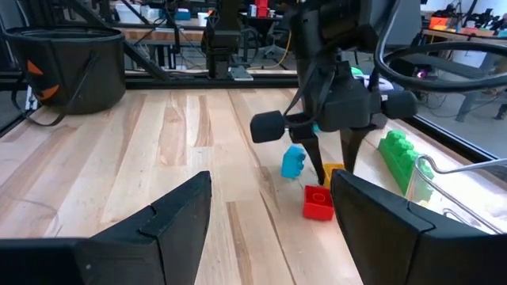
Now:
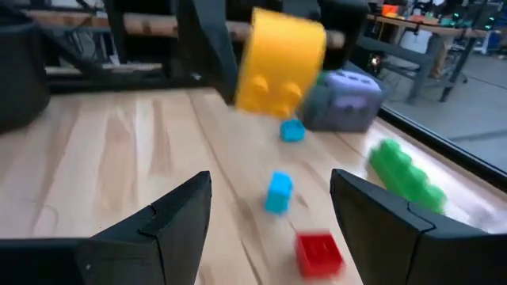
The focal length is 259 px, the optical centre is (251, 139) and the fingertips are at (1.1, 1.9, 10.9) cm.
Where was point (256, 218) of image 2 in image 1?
[273, 179]
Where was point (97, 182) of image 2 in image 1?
[157, 148]
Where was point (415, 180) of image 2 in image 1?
[412, 160]
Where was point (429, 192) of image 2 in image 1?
[423, 171]
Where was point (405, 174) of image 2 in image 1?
[403, 156]
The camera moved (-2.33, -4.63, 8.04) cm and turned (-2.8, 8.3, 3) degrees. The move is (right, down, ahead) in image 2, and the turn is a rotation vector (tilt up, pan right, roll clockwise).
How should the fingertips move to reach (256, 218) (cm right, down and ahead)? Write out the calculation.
In image 1: (273, 179)
Lens distortion: small
With the camera's turn undone = (273, 179) rotated by (2.8, -8.3, -3) degrees = (237, 166)
Parallax in y = 166 - 218 = -52 px
Pixels from centre = 166 - 139 = 27 px
Depth = (focal length * move down - pixels from centre * move ahead) / parallax = (259 * (-4.63) - 27 * 8.04) / (-52) = (-1199.17 - 217.08) / (-52) = -1416.25 / (-52) = 27.2 cm
Right of the camera = (x - centre x) * depth / focal length = (256 - 251) * 27.2 / 259 = 0.5 cm
Down from the camera = (y - centre y) * depth / focal length = (218 - 139) * 27.2 / 259 = 8.3 cm
Offset = (right, down, depth) - fingertips = (0.5, 8.3, 27.2) - (1.1, 1.9, 10.9) = (-0.6, 6.4, 16.3) cm
Between the fingers? no
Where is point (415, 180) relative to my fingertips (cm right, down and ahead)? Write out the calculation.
In image 1: (412, 160)
Lens distortion: small
With the camera's turn undone = (412, 160) rotated by (2.8, -8.3, -3) degrees = (364, 139)
Parallax in x = 364 - 415 = -51 px
Pixels from centre = 364 - 251 = 113 px
Depth = (focal length * move right - pixels from centre * move ahead) / parallax = (259 * (-2.33) - 113 * 8.04) / (-51) = (-603.47 - 908.52) / (-51) = -1511.99 / (-51) = 29.6 cm
Right of the camera ~ 19.0 cm
Down from the camera ~ 4.7 cm
Offset = (right, down, depth) - fingertips = (19.0, 4.7, 29.6) - (1.1, 1.9, 10.9) = (17.9, 2.8, 18.7) cm
Between the fingers? no
